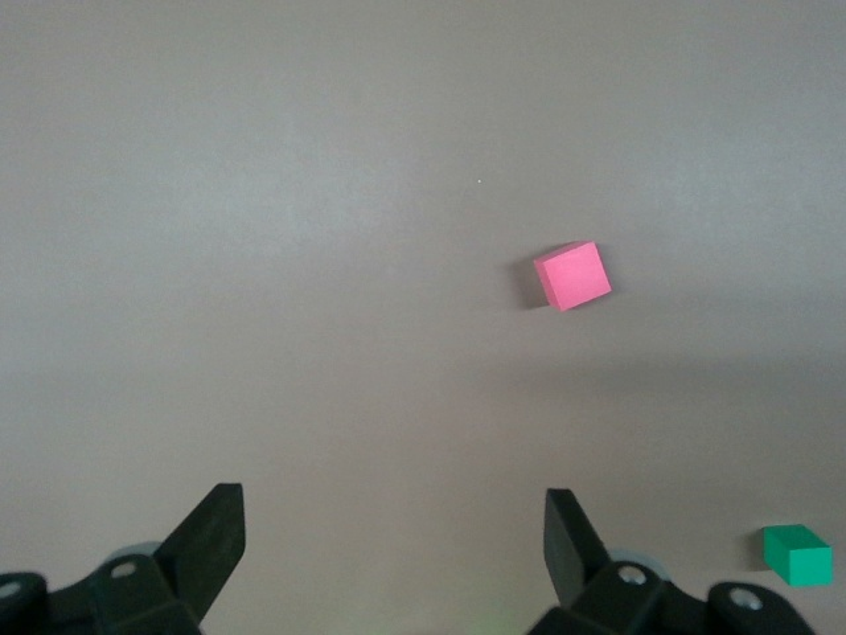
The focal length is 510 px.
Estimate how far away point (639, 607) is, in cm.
9.5
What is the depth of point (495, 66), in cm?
58.1
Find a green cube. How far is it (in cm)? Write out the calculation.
Location: (797, 554)
Edge pixels: (798, 525), (798, 585)
Apparent span = 585 - 525 = 60 px
True span ≈ 7.1 cm
Depth = focal length · true span / apparent span = 510 · 7.1 / 60 = 60.4 cm
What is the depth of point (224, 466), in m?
0.672
